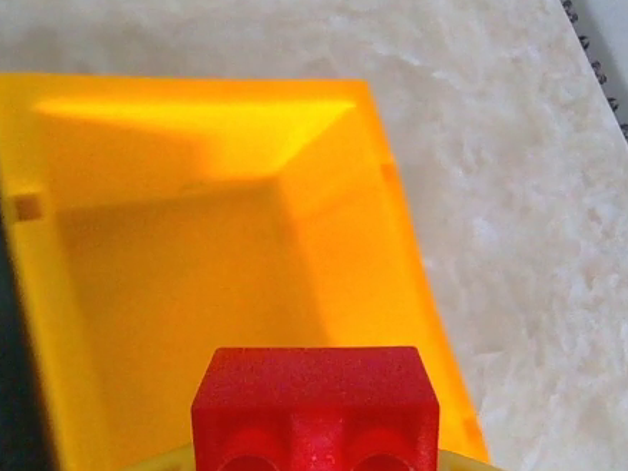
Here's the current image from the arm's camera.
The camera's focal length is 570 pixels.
Prompt: What is the distance between the camera and the red brick at (315, 427)? Give it in mm.
Response: 67 mm

Prompt: So how far away from us is the spot at pixel (148, 358) in this picture? Give it in mm.
Response: 207 mm

Prompt: the depth at the spot at pixel (349, 181)? Give it in mm.
Response: 200 mm

Prompt: Say how far the spot at pixel (349, 181) is from the red brick at (315, 427). Give it in mm.
Response: 140 mm

Prompt: Checking: how far is the spot at pixel (182, 73) from my camera right now? Give it in mm.
Response: 256 mm

